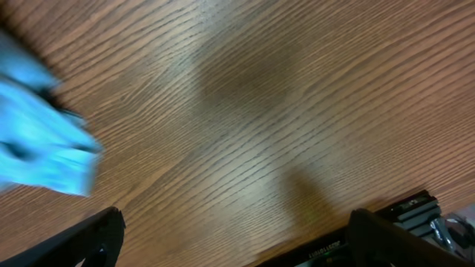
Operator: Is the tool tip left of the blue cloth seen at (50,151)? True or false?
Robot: false
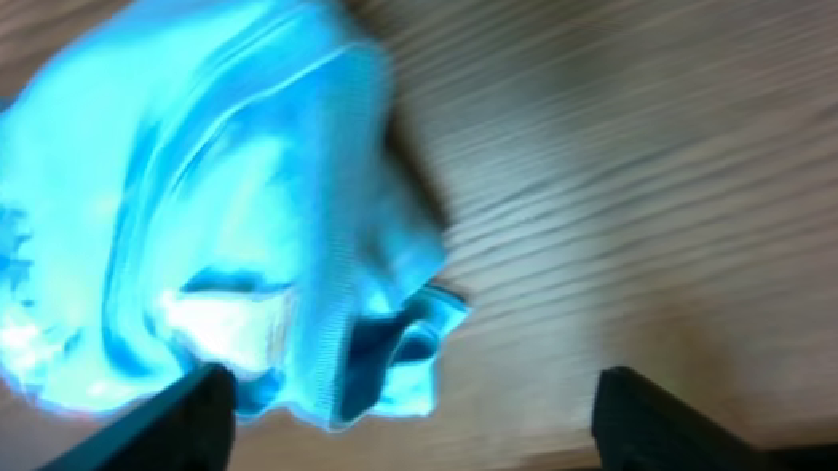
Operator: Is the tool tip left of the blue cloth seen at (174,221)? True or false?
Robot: false
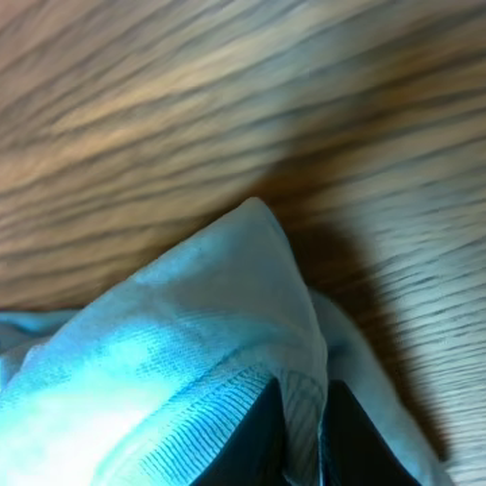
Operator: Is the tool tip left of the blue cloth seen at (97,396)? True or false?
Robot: false
